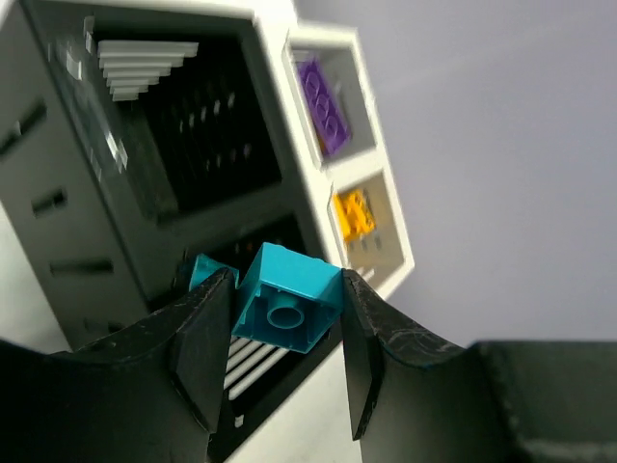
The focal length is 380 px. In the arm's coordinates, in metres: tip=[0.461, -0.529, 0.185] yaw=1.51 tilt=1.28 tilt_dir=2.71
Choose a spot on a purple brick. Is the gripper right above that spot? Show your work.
Purple brick: pixel (331, 125)
Where the gripper would land: (287, 277)
Gap right in the picture: about 0.093 m
Gap up in the picture: about 0.120 m
Picture right, in the arm's axes = (cos(yaw), sin(yaw)) = (cos(1.51), sin(1.51)) = (0.061, 0.998)
Picture up, in the arm's axes = (-sin(yaw), cos(yaw)) = (-0.998, 0.061)
Move = gap right * picture right + gap up * picture up = 0.093 * (0.061, 0.998) + 0.120 * (-0.998, 0.061) = (-0.114, 0.100) m
Goal = tip + move = (0.461, -0.529) + (-0.114, 0.100) = (0.347, -0.429) m
Length of the move = sqrt((-0.114)^2 + 0.100^2) = 0.152 m
Lined up (within 0.02 m)? 0.152 >= 0.02, so no
